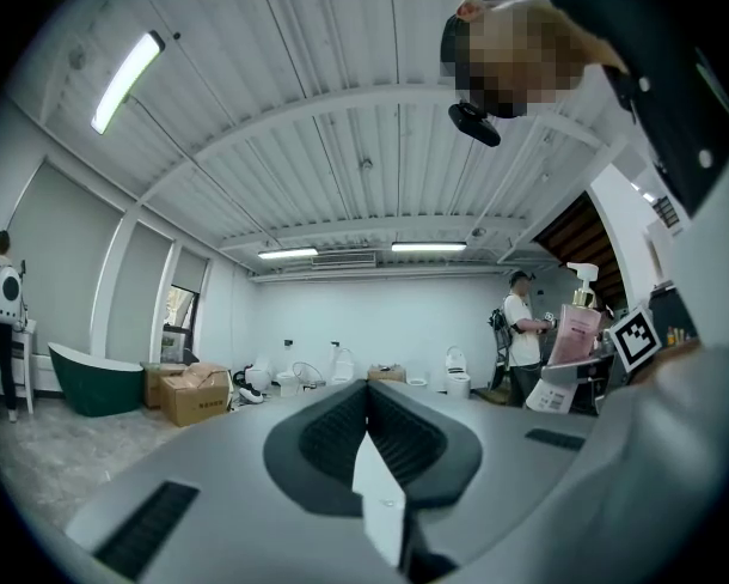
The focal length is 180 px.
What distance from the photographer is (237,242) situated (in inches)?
111.14

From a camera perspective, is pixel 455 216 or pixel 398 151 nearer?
pixel 398 151

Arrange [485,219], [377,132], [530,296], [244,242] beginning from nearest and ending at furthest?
[377,132] < [485,219] < [244,242] < [530,296]

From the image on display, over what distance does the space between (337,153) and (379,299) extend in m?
2.86

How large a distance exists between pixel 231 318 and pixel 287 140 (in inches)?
142.73

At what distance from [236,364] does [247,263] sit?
7.518ft

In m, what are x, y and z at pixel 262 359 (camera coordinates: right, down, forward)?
(-2.233, 1.483, 3.516)

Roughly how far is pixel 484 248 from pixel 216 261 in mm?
5360

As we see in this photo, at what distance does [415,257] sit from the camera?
3.85 metres

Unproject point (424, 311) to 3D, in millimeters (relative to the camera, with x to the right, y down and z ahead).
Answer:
(1265, 415, 3673)

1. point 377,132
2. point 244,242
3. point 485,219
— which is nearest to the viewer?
point 377,132

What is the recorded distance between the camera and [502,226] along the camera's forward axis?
7.305 feet

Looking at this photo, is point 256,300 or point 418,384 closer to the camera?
point 418,384

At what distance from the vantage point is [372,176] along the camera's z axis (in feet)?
6.00

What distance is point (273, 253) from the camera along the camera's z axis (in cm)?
292.2

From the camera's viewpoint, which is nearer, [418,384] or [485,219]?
[485,219]

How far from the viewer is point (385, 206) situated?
2309mm

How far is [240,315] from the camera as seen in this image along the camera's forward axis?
368.6cm

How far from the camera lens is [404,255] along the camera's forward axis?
3759 millimetres

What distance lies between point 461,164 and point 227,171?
262.1cm

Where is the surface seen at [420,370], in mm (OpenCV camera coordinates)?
(1070, 1512, 3248)

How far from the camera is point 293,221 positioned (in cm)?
261.5

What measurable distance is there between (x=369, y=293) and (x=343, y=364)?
61.92 inches
